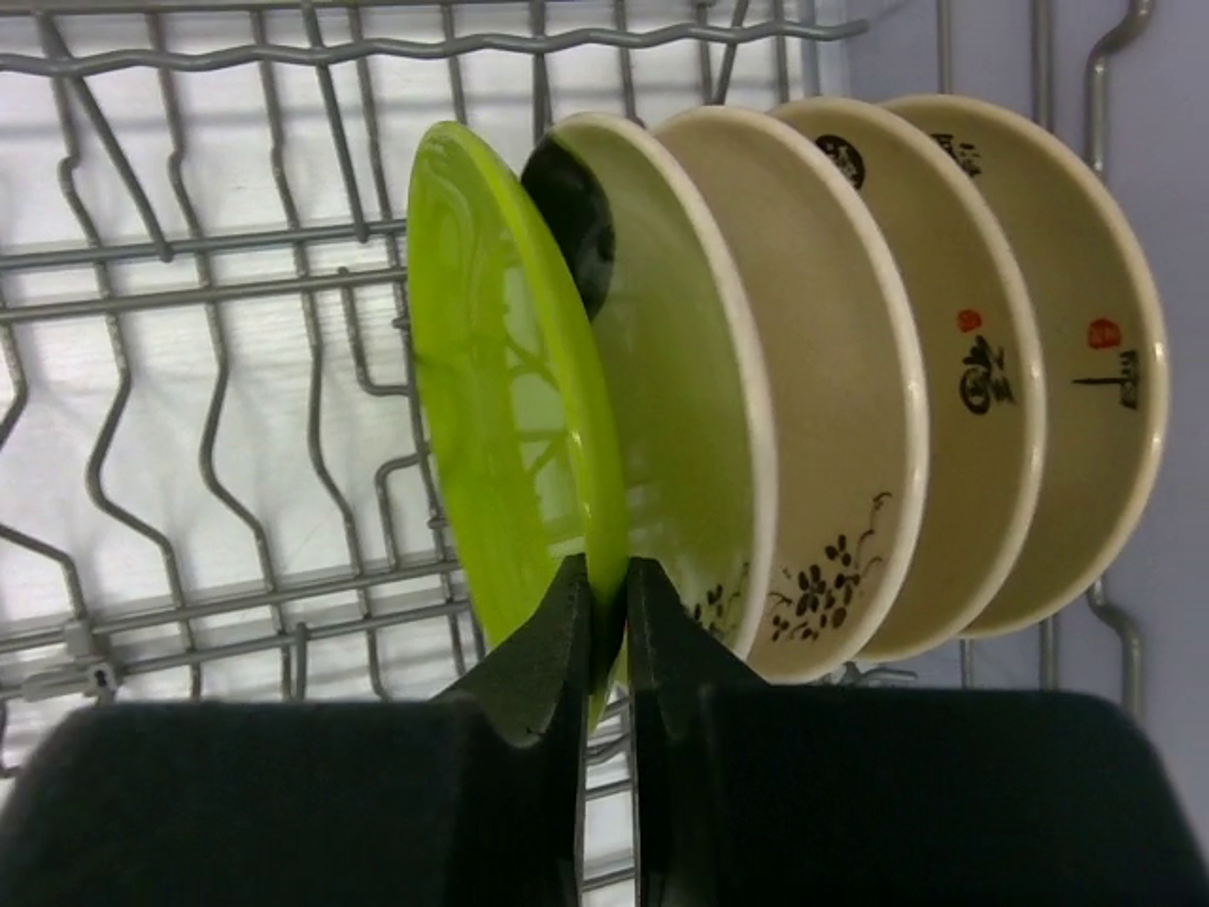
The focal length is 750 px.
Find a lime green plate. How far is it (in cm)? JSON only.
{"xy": [514, 397], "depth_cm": 19.3}
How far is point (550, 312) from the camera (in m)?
0.132
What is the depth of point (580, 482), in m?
0.130
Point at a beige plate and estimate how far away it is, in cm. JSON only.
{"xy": [1072, 240], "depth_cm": 16.2}
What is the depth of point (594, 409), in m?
0.131
